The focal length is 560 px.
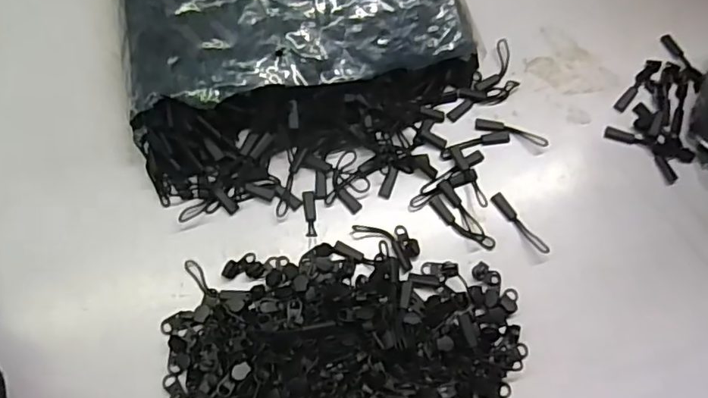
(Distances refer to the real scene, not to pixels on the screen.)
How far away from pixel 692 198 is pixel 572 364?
171 millimetres

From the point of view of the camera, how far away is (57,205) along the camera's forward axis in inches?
16.86

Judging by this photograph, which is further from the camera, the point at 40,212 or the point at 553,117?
the point at 553,117

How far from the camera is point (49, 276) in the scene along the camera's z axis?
0.407m

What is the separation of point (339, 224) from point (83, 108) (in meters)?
0.234

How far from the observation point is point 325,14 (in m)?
0.414

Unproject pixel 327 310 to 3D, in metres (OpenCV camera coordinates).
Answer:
(-0.019, 0.080, 0.399)

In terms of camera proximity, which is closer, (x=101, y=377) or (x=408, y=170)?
(x=101, y=377)

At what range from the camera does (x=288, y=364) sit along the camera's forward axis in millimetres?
381

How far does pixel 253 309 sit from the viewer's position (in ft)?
1.307

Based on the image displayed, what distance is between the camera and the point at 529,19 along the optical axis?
515mm

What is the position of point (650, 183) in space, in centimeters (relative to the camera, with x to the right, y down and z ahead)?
(24.0, -1.3, 45.2)

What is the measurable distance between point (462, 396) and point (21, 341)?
1.009 ft

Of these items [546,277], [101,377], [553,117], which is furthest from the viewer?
[553,117]

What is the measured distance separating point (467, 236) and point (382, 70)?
0.466ft

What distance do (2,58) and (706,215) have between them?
23.32 inches

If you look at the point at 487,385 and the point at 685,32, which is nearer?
the point at 487,385

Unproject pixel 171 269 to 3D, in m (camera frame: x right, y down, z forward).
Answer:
(-0.135, 0.052, 0.414)

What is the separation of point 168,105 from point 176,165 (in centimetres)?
4.6

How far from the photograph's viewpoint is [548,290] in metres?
0.420

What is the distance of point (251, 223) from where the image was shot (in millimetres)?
431

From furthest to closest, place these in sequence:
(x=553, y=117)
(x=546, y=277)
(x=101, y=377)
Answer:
(x=553, y=117) > (x=546, y=277) > (x=101, y=377)

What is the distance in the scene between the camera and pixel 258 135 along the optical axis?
1.461 ft
